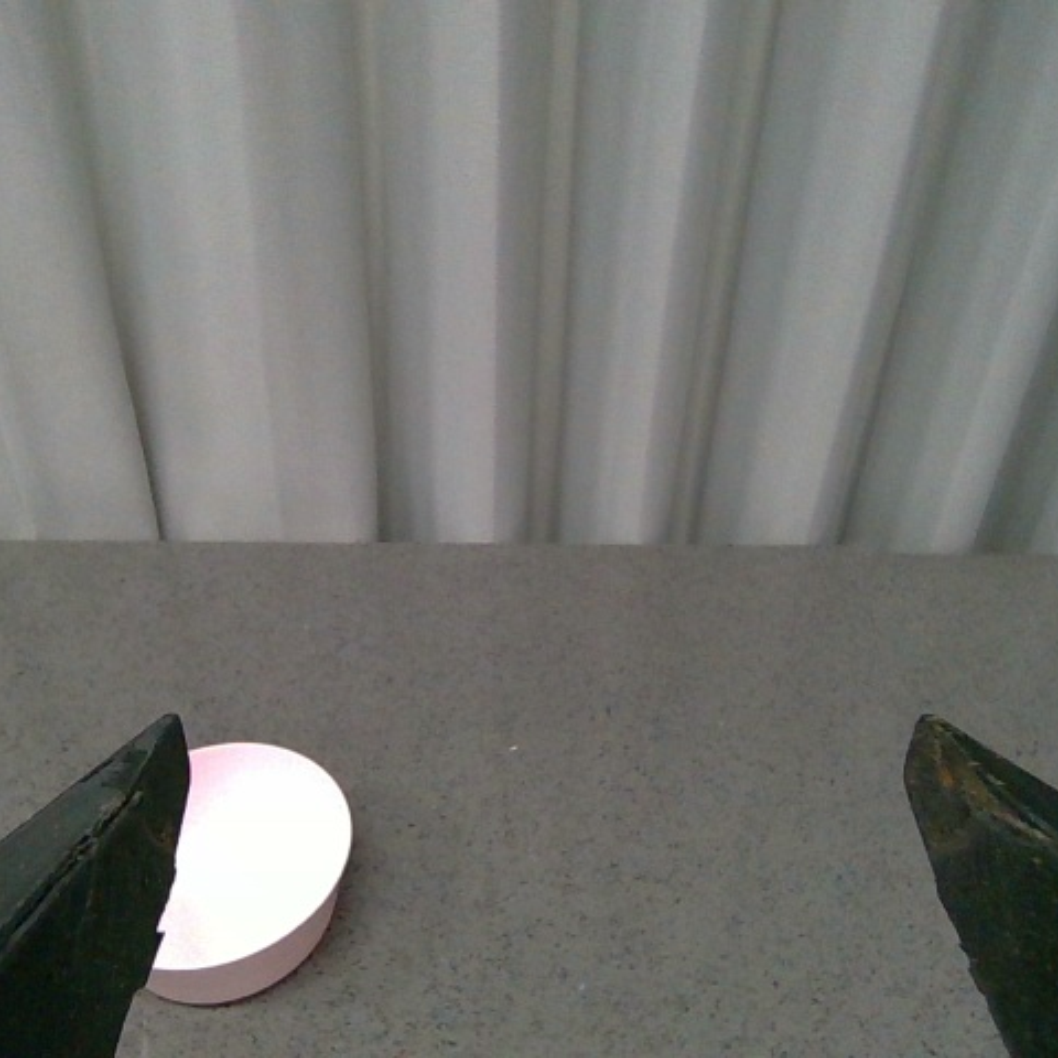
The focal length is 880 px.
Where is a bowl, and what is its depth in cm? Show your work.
Position in the image: (254, 867)
Opposite edges: (233, 1001), (280, 748)
Size in the image = √((280 - 233)² + (1001 - 748)²) = 257 px
Real size ≈ 11.7 cm
Distance from the camera = focal length × real size / size in the image = 880 × 11.7 / 257 = 40.1 cm
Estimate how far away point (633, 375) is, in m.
0.651
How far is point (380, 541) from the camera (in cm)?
74.8
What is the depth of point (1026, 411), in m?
0.665
